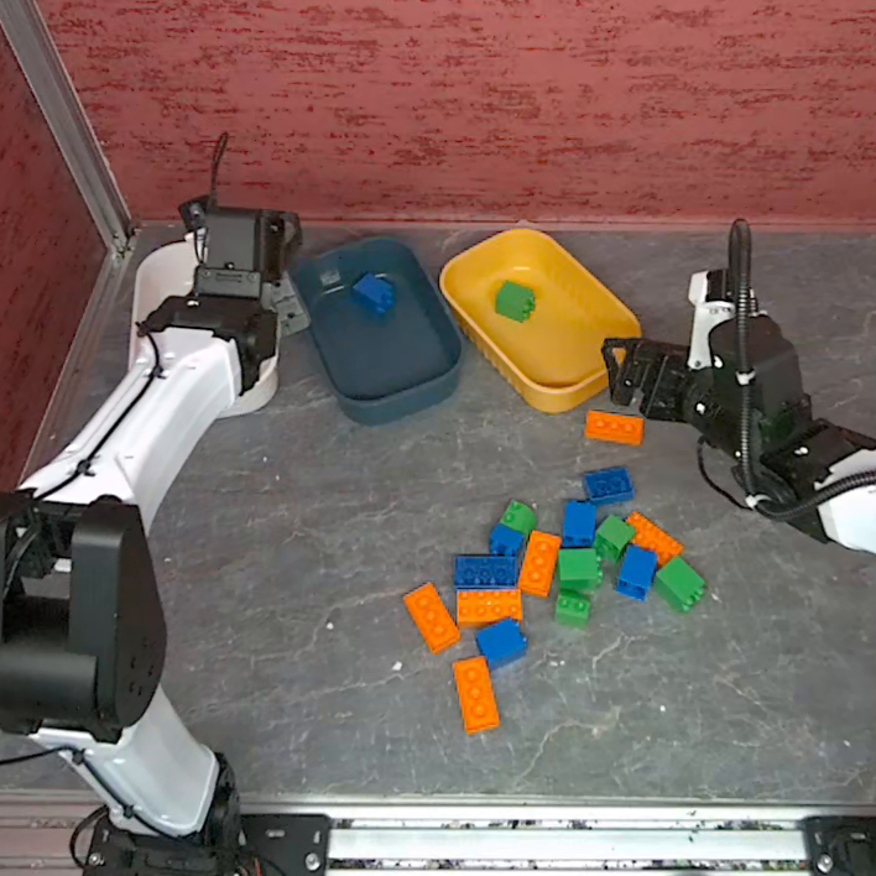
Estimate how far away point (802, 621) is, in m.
0.895
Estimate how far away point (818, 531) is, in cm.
65.5
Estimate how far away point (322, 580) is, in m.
0.925
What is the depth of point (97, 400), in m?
1.071
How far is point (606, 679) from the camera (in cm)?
86.3
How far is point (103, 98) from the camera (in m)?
1.120
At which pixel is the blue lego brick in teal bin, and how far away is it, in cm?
(374, 293), 114.5 cm
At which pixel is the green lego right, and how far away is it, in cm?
(678, 579), 89.9 cm
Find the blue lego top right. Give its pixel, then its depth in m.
(603, 485), 0.975 m
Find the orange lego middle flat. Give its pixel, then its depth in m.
(475, 606), 0.887 m
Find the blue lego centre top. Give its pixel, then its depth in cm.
(578, 521), 94.8 cm
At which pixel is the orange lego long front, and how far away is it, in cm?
(474, 689), 84.5 cm
